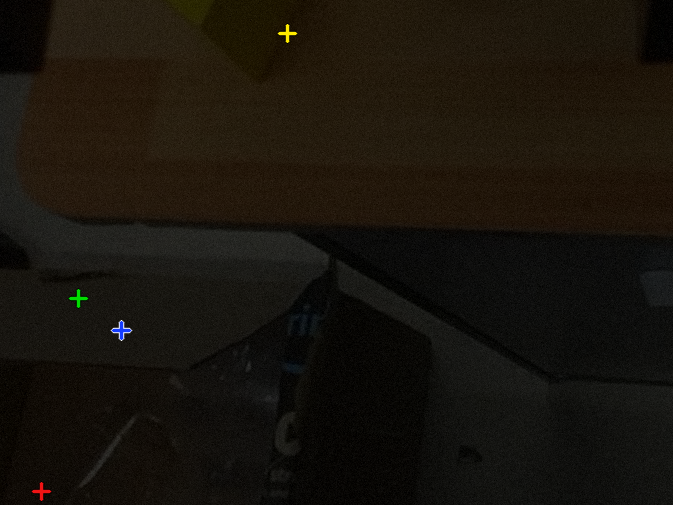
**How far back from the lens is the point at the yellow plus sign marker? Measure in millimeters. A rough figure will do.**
302 mm.

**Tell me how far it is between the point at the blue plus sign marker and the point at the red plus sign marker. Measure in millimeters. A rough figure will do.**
384 mm.

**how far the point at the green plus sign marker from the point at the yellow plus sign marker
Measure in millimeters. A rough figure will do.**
385 mm.

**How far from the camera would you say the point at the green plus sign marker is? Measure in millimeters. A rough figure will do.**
655 mm.

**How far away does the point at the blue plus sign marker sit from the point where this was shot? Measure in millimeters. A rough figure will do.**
592 mm.

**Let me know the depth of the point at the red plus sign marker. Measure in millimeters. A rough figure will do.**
927 mm.

